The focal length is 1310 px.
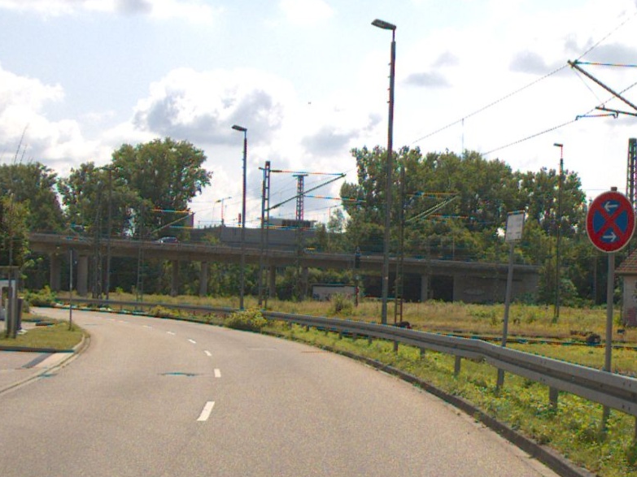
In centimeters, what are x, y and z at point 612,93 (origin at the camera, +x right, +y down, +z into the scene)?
(719, -337, 3188)

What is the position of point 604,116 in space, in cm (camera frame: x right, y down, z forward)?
(702, -286, 3207)

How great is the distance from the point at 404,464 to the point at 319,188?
50828mm

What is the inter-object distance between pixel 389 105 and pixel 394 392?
22.9m

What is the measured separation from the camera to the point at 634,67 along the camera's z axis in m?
31.9

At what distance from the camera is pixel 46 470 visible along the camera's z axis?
12168 mm

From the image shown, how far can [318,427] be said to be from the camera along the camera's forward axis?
1605 cm

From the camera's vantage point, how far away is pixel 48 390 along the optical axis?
22896mm

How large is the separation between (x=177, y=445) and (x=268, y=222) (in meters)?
48.1

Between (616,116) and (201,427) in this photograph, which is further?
(616,116)

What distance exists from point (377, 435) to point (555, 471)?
3.66m

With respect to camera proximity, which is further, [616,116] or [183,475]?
[616,116]

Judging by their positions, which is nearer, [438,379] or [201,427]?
[201,427]

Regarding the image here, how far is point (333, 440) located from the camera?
47.6ft

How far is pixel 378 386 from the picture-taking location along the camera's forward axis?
23.4 metres

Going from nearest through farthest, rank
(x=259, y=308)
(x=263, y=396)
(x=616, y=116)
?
(x=263, y=396)
(x=616, y=116)
(x=259, y=308)

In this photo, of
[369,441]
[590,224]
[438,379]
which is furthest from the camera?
[438,379]

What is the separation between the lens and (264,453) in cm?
1326

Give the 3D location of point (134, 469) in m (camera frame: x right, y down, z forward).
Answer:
(-1.69, 2.04, 12.20)

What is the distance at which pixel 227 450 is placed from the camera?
538 inches

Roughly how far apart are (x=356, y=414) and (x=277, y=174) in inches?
1771

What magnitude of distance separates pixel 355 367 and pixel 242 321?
2904 centimetres

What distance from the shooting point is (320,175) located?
63.3 m
